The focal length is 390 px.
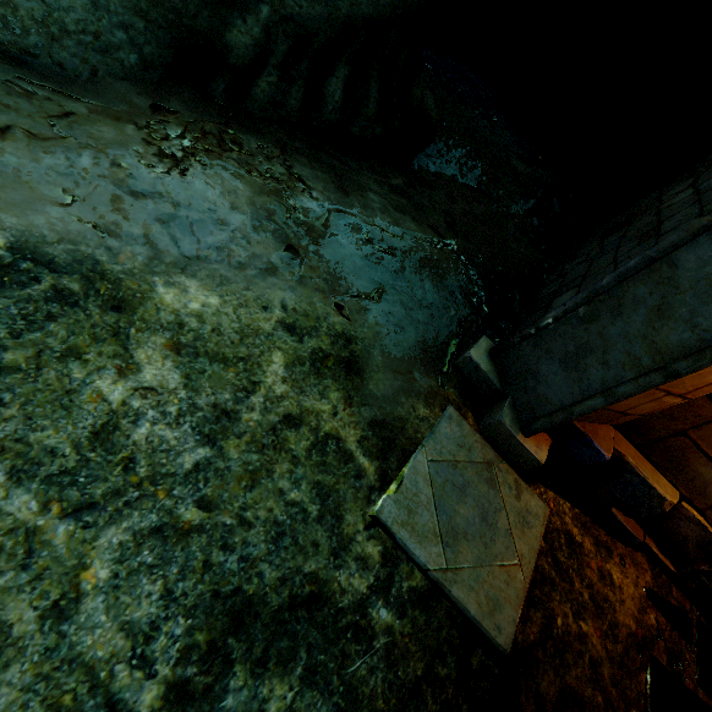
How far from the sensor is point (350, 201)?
12.0ft

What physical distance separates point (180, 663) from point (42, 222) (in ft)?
7.42

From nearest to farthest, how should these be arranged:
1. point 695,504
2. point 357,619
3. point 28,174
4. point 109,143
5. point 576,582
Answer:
point 357,619 → point 28,174 → point 109,143 → point 576,582 → point 695,504

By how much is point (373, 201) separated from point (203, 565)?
3372 mm

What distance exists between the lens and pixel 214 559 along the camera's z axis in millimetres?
1785

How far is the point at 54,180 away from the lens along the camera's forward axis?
7.55ft

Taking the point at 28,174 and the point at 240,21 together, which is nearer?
the point at 28,174

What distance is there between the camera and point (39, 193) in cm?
223

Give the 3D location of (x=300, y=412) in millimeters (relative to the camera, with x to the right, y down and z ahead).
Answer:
(-327, 338, 2329)

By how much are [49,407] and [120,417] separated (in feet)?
0.89

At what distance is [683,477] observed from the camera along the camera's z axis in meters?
2.95

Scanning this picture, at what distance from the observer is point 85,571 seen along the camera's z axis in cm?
157

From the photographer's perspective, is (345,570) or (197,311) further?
(197,311)

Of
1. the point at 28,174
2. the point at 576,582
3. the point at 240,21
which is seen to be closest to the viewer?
the point at 28,174

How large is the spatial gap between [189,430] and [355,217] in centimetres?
241

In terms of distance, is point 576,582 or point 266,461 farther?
point 576,582

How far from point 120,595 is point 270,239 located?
2.23 meters

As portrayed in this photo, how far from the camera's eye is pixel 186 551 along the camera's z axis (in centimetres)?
175

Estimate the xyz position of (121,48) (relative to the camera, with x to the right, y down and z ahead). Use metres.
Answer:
(-1.67, -2.20, 2.88)

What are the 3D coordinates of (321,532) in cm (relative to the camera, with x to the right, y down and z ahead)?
(-18, 93, 206)

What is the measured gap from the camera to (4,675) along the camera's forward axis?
1.36 m

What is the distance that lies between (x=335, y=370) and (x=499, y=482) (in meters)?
1.45

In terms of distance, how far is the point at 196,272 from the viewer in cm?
247
